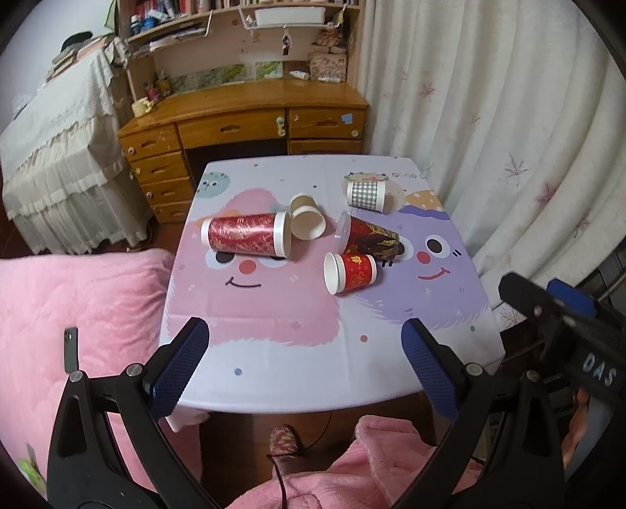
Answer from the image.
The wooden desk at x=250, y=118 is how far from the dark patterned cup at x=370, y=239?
95.5 centimeters.
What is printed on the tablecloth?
It has large pink and purple fuzzy cartoon characters with smiling faces on a white background.
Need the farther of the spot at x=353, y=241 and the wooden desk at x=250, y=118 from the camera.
The wooden desk at x=250, y=118.
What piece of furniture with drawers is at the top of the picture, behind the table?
A wooden desk
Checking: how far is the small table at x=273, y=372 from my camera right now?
36.6 centimeters.
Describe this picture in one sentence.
Several paper cups lie on a table with a cartoon-patterned tablecloth, seen between the two black jaws of a gripper, with a wooden desk behind and pink fabric to the left.
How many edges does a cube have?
A cube has twelve edges.
